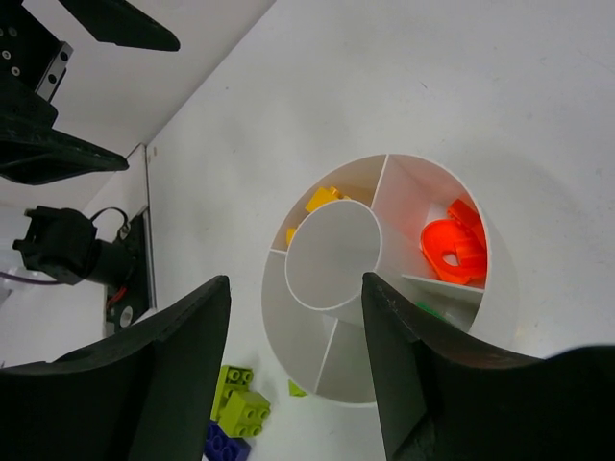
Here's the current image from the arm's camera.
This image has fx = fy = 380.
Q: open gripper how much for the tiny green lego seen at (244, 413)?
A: That'd be about 3 cm.
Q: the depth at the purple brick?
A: Somewhere near 33 cm.
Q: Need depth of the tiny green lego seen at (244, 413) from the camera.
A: I'd say 31 cm.
